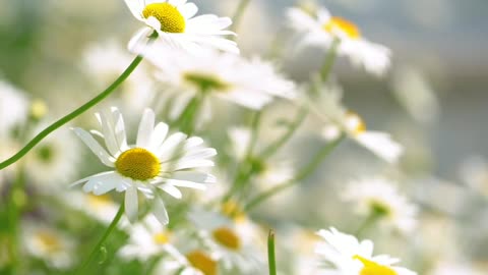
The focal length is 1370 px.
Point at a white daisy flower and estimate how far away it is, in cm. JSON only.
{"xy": [222, 76], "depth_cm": 44.4}
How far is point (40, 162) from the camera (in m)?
0.59
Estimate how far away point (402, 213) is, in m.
0.53
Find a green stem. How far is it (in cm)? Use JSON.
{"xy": [298, 176], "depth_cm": 48.9}
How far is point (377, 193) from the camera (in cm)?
53.8
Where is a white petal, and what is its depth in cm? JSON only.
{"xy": [145, 128], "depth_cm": 36.9}
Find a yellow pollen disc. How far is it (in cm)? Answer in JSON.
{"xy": [205, 81], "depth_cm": 44.9}
